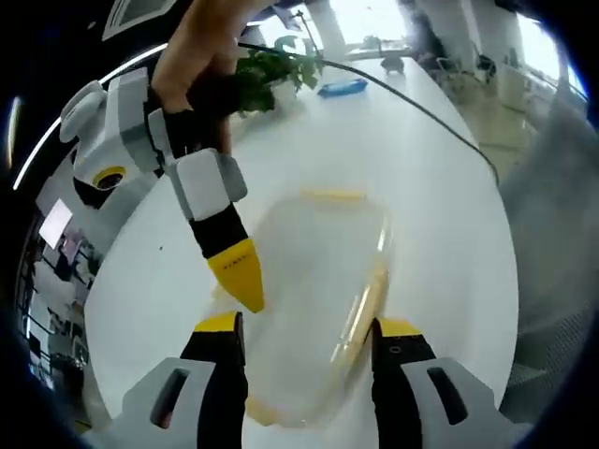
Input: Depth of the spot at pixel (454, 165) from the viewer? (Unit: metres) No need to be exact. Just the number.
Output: 0.23
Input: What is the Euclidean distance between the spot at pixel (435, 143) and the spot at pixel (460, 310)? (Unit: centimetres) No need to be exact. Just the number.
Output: 28
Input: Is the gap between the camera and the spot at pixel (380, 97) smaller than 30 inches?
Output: yes
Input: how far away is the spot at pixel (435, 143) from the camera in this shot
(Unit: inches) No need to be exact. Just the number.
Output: 11
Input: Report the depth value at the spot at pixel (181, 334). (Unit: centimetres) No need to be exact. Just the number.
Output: 21
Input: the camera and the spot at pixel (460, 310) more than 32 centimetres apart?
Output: no
